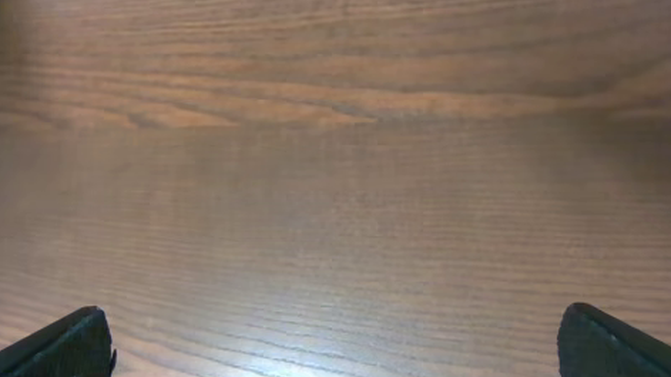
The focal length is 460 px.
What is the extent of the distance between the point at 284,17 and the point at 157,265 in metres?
0.211

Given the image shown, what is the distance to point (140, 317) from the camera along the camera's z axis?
0.336 metres

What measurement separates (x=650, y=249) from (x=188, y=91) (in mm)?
328

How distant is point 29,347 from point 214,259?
10.06 inches

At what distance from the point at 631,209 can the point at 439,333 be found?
0.418 feet

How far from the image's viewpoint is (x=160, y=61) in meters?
0.380

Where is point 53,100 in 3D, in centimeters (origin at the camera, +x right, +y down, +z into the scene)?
(-25.5, -8.0, 40.8)

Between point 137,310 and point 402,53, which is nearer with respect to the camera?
point 402,53

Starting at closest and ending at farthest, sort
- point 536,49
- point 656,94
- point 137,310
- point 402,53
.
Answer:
1. point 656,94
2. point 536,49
3. point 402,53
4. point 137,310

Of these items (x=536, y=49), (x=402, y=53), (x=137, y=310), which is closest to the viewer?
(x=536, y=49)

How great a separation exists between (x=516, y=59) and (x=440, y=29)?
5.4 centimetres

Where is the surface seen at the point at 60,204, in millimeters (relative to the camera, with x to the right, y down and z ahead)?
(-230, 13, 381)

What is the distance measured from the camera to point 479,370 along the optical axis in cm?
26.3

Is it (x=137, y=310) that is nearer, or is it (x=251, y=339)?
(x=251, y=339)

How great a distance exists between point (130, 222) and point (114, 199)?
26 mm

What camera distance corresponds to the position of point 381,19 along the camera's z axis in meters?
0.327

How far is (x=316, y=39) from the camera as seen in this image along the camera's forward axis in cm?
33.9

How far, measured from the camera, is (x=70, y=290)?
0.360 m

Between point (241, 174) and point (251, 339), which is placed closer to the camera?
point (251, 339)

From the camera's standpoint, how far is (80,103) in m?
0.398

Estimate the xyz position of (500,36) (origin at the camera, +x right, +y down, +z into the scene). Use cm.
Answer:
(10.7, -9.9, 29.8)

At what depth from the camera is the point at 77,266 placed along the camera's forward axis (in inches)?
14.30

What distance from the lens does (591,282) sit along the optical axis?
256mm
